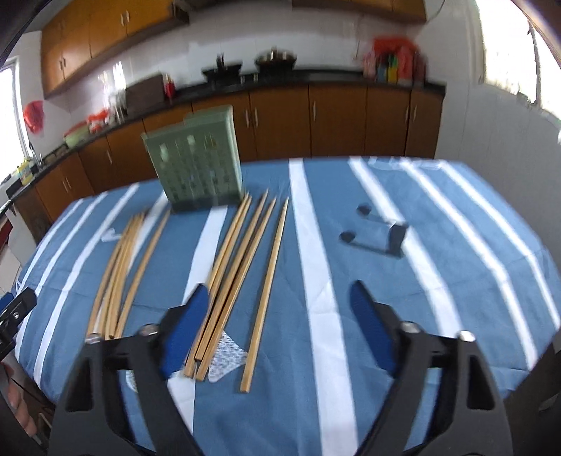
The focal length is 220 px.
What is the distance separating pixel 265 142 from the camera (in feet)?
4.580

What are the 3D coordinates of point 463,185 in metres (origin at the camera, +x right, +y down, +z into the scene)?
(0.421, -0.098, 0.357)

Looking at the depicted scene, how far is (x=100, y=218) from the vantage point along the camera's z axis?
14.30 inches

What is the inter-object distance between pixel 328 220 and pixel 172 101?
151.4 cm

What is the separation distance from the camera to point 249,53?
4.541 feet

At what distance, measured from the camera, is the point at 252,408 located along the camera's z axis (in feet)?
0.416

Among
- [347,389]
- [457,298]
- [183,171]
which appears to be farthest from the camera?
[183,171]

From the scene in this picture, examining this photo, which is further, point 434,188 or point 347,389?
point 434,188

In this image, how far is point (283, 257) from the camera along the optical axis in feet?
0.820

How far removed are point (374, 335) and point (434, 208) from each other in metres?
0.322

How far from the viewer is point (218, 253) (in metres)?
0.263

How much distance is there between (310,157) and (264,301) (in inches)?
56.77

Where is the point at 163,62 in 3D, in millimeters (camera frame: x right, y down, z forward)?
(-1040, -1474, 1299)

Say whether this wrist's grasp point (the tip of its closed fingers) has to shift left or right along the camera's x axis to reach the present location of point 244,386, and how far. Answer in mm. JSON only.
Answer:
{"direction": "left", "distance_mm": 29}

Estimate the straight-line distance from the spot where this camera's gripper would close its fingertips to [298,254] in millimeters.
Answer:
125

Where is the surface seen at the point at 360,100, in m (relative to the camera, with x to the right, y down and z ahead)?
(0.554, -0.875, 1.234)

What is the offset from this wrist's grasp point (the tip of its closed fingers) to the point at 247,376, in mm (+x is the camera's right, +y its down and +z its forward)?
(-28, 85, 16)

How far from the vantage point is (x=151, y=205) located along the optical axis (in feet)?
1.221

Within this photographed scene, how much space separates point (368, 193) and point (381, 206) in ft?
0.135

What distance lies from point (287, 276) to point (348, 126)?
56.91 inches

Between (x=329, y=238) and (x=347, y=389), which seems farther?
(x=329, y=238)

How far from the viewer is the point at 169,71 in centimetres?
136.7

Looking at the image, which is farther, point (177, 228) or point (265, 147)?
point (265, 147)

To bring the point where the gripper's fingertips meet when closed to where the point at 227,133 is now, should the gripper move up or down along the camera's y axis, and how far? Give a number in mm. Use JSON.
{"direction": "up", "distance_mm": 163}

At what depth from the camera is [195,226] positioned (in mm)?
309

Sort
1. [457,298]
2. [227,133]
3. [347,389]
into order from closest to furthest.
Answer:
[347,389], [457,298], [227,133]

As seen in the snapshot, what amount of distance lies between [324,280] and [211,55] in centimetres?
200.2
